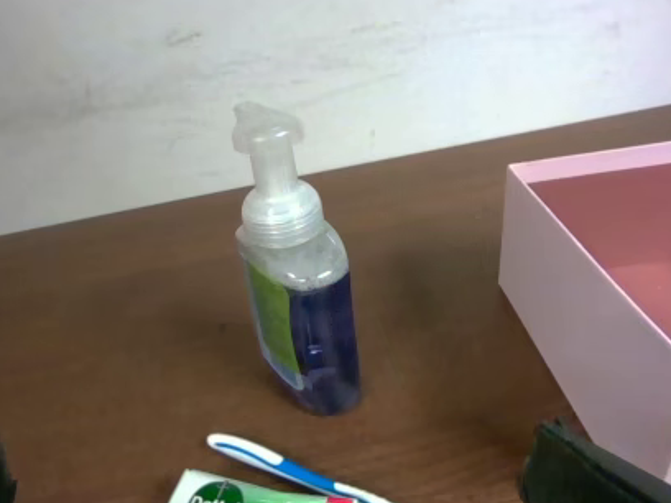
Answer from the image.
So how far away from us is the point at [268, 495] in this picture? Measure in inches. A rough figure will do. 9 inches
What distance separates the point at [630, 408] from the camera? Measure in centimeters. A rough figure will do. 24 centimeters
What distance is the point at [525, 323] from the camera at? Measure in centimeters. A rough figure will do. 36 centimeters
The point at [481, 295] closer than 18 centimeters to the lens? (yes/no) no
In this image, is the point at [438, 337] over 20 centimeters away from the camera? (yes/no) yes
